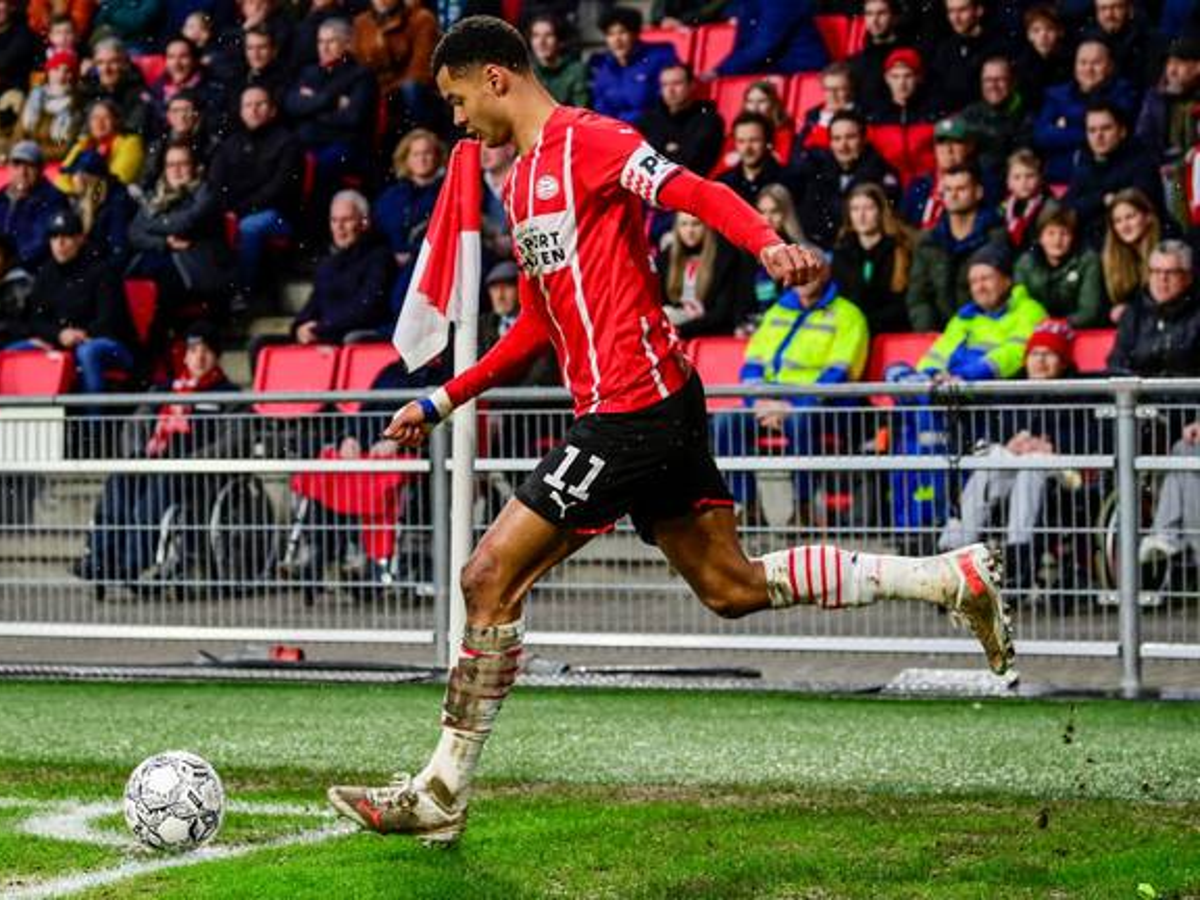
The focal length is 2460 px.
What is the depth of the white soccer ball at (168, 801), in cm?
705.5
